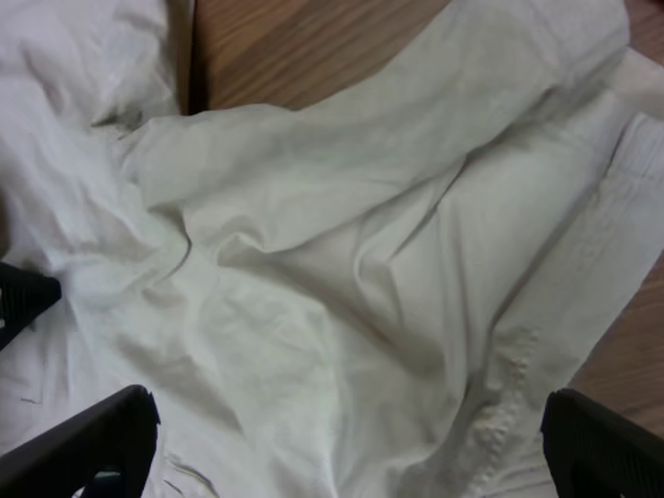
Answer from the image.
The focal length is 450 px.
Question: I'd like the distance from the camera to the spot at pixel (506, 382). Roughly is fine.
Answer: Somewhere near 0.25 m.

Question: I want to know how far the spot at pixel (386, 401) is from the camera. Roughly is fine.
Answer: The depth is 0.26 m.

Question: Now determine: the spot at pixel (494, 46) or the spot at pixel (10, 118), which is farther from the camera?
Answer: The spot at pixel (10, 118), by depth.

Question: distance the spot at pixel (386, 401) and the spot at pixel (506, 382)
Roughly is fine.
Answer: Looks like 0.07 m.

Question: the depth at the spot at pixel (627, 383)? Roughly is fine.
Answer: It's roughly 0.23 m from the lens.

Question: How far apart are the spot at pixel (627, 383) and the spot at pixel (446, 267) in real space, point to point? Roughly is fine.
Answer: My estimate is 0.11 m.

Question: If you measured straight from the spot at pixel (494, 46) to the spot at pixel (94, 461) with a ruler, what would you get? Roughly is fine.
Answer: roughly 0.24 m

